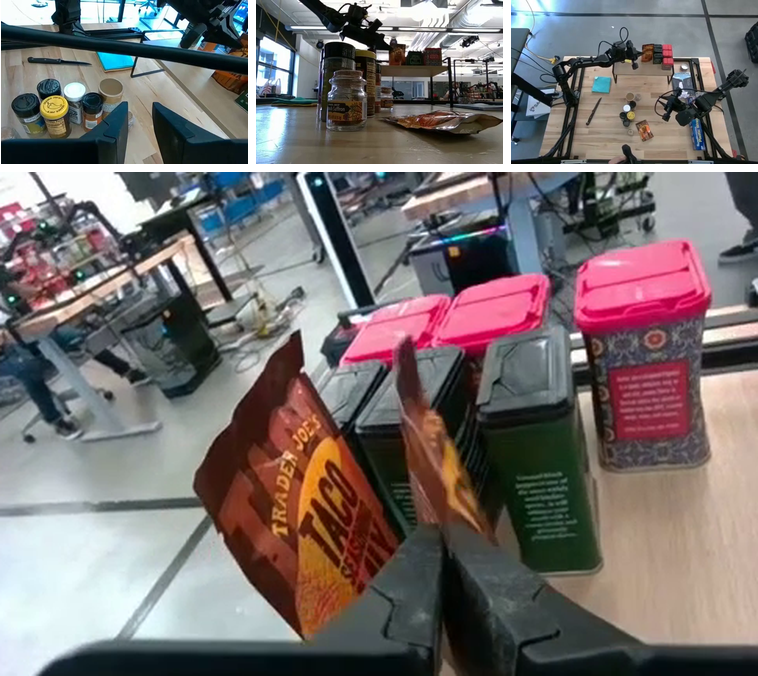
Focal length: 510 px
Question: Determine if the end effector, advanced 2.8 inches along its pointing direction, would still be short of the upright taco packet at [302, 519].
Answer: No

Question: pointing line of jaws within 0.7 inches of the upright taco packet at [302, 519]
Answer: No

